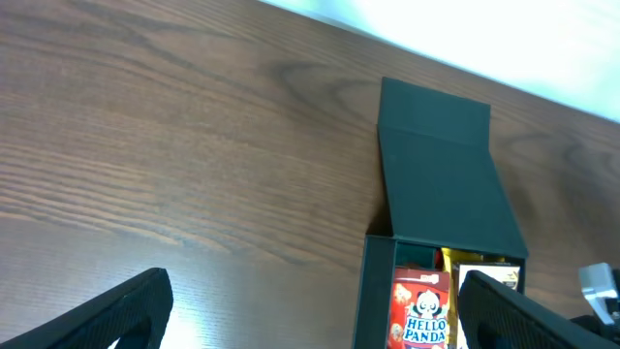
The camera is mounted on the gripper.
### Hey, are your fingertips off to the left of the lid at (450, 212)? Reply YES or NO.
YES

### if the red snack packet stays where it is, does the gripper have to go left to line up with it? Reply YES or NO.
NO

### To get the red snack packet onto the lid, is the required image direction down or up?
up

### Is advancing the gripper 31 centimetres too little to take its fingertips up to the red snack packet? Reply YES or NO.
NO

